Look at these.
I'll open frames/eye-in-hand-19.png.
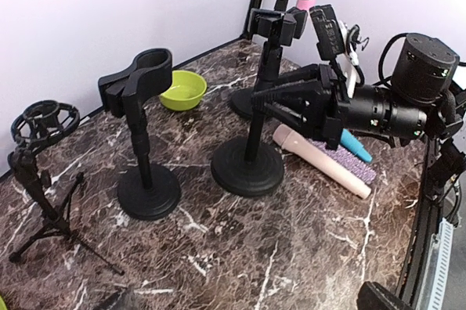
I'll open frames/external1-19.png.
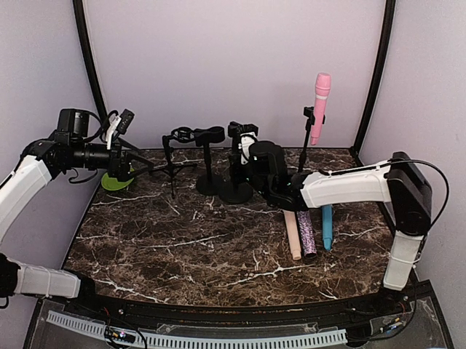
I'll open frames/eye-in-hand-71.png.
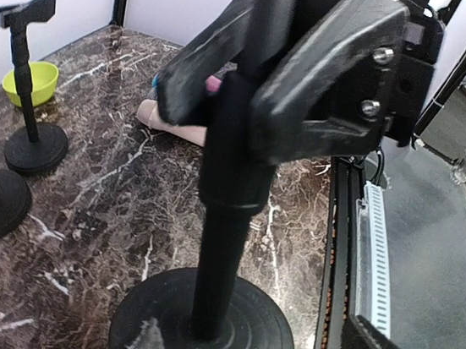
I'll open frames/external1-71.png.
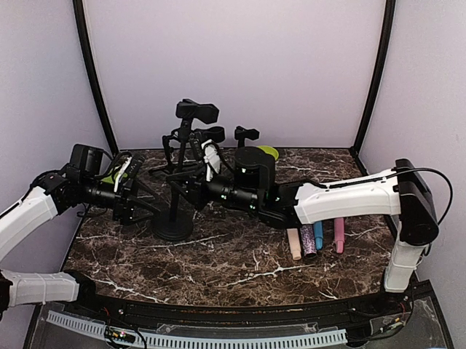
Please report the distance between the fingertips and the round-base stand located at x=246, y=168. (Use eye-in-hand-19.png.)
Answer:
Roughly 28.8 cm.
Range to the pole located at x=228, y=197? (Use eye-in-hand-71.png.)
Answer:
The depth is 9.2 cm.
